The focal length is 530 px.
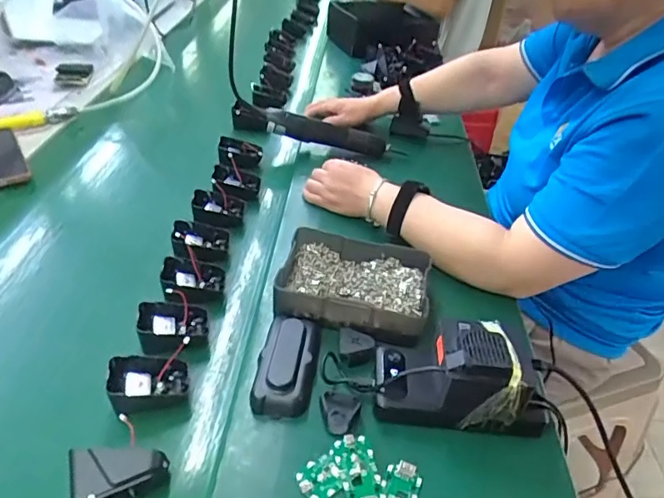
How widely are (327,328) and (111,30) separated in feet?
3.164

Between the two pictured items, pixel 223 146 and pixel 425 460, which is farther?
pixel 223 146

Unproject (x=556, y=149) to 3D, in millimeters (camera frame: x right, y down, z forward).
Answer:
(265, -117, 614)

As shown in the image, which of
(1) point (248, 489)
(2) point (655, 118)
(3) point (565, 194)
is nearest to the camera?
(1) point (248, 489)

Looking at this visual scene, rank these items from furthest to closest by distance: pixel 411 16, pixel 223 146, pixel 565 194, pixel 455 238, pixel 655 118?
1. pixel 411 16
2. pixel 223 146
3. pixel 455 238
4. pixel 565 194
5. pixel 655 118

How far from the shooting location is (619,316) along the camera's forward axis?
2.256 feet

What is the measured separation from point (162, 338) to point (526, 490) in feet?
1.149

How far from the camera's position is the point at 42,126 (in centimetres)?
89.5

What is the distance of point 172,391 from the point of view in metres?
0.474

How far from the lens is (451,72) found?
2.784 feet

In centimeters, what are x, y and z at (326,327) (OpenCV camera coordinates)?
(-0.6, 8.2, 54.6)

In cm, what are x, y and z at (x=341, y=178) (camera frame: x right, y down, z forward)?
(1.4, -9.4, 70.5)

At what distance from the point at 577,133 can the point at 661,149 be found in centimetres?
9.5

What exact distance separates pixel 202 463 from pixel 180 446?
2.3 centimetres

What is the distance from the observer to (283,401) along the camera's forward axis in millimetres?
462

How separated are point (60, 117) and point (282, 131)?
38.6 centimetres

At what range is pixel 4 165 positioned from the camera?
2.930 ft

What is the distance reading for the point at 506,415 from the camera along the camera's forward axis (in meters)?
0.451

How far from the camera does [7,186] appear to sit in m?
0.751

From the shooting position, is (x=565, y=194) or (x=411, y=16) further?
(x=411, y=16)

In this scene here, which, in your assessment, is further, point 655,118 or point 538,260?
point 538,260

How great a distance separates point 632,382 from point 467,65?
58.1 cm

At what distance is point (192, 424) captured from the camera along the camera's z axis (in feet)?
1.519
